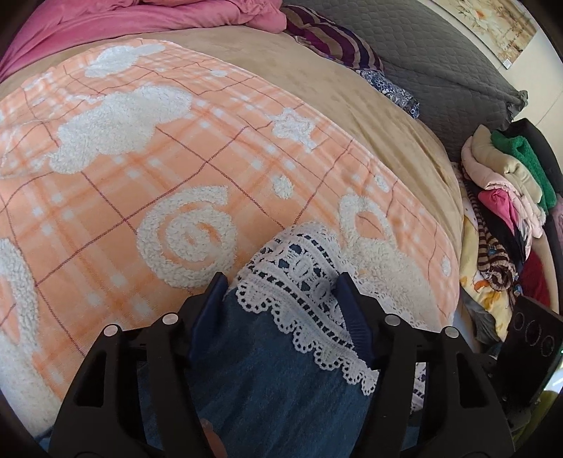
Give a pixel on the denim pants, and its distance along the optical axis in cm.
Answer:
[267, 379], 8.2 cm

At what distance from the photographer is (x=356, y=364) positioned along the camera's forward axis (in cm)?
9.9

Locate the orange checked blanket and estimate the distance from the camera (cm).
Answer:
[147, 183], 12.5 cm

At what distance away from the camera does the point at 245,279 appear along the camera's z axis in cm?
10.3

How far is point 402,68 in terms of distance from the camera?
2.263ft

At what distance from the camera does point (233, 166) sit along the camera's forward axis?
0.158 m

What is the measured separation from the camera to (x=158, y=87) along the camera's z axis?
0.546ft

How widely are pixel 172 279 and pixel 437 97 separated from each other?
3.741 ft

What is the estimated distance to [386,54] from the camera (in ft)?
2.274

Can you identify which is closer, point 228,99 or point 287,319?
point 287,319

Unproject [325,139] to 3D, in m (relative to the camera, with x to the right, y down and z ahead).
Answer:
(0.051, -0.098, 0.232)

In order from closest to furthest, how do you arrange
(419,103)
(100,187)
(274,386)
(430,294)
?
1. (274,386)
2. (100,187)
3. (430,294)
4. (419,103)

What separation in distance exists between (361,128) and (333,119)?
0.210 ft

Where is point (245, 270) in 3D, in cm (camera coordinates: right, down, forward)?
(-1.8, 2.4, 11.0)

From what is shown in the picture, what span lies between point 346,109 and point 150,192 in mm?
338

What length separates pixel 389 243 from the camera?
188mm

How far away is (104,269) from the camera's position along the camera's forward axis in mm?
88

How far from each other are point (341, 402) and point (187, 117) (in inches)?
9.39
